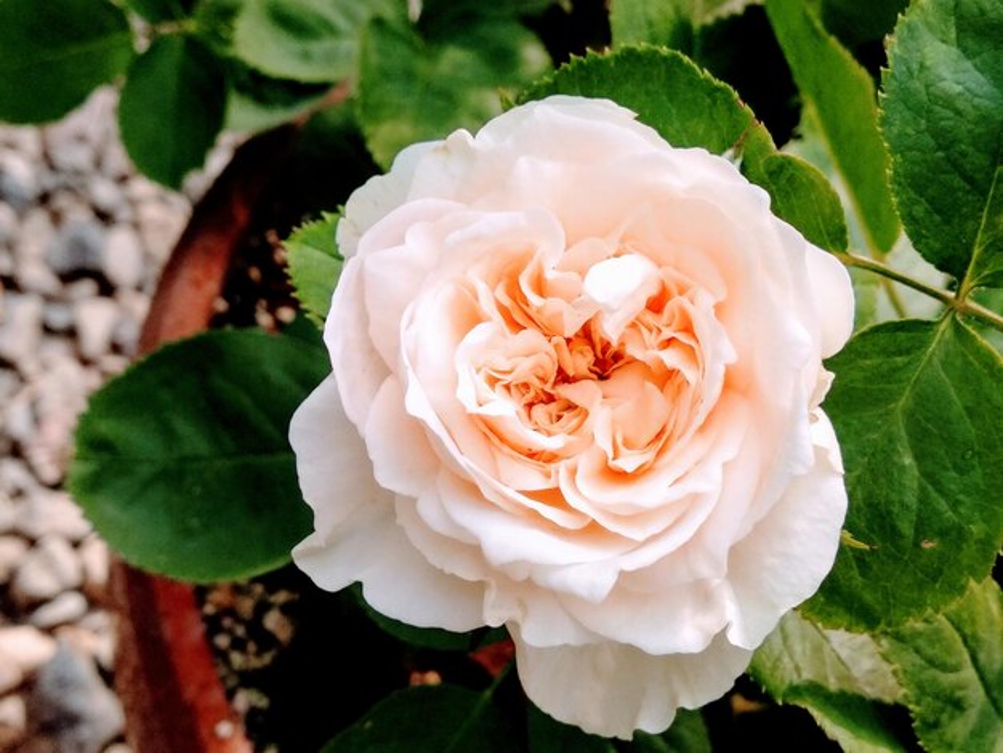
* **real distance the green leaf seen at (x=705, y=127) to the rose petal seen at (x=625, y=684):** 0.090 m
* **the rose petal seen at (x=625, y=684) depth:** 0.257 m
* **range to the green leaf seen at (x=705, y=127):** 0.271 m
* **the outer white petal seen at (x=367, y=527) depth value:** 0.253 m
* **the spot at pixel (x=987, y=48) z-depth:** 0.271 m
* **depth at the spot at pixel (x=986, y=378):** 0.273 m
